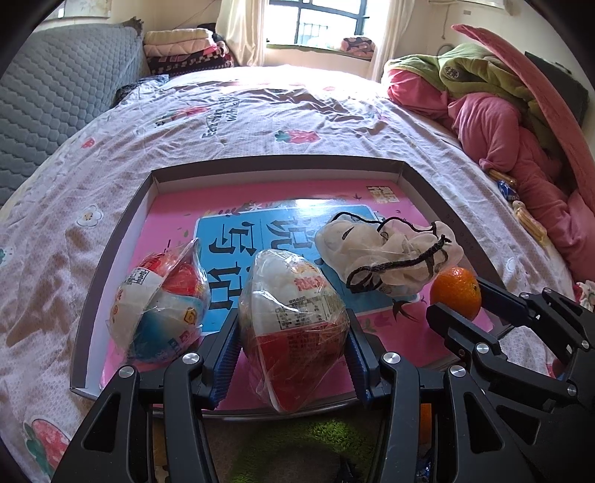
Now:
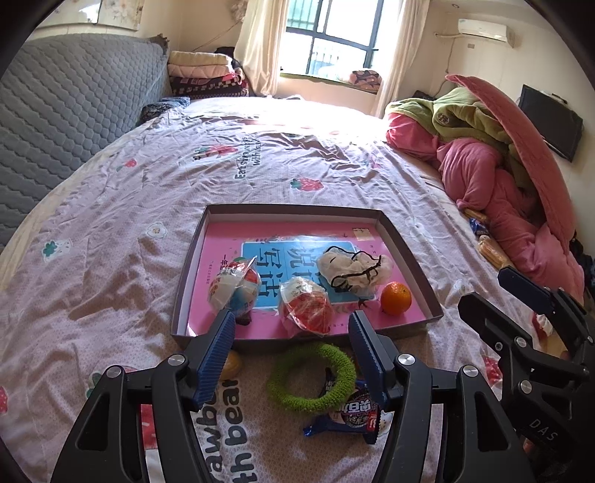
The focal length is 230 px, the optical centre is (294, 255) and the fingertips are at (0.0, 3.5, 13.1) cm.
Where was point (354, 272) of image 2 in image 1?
[398, 259]
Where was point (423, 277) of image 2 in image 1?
[484, 256]
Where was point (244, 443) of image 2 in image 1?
out of view
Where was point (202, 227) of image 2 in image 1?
[141, 202]
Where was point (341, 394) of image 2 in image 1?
out of view
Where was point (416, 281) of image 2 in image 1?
[471, 263]
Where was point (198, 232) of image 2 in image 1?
[132, 210]
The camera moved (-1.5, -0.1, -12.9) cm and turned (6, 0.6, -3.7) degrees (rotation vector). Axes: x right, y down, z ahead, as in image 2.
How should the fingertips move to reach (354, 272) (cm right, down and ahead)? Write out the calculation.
Same point in image 1: (398, 259)
Lens distortion: small
Without the rotation = (398, 259) rotated by (-6, -0.6, 3.7) degrees = (395, 290)
Shift in x = 395 - 354 = 41 px
Pixels from centre = 395 - 294 = 101 px
Depth = (focal length * move right - pixels from centre * move ahead) / shift = (230 * (-1.5) - 101 * (-12.9)) / 41 = (-345 - (-1302.9)) / 41 = 957.9 / 41 = 23.4 cm
Right of the camera: about 6.3 cm
Down from the camera: about 1.9 cm
From the fingertips = (right, down, depth) - fingertips = (6.3, 1.9, 23.4) - (0.0, 3.5, 13.1) = (6.3, -1.6, 10.3) cm
Between the fingers? no
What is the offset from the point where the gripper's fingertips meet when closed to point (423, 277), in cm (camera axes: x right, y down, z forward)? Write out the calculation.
Same point in image 1: (484, 256)
Lens distortion: too large to triangulate
Estimated depth: about 27.9 cm
Right of the camera: about 17.7 cm
Down from the camera: about 3.1 cm
From the fingertips = (right, down, depth) - fingertips = (17.7, 3.1, 27.9) - (0.0, 3.5, 13.1) = (17.7, -0.4, 14.8) cm
Between the fingers? no
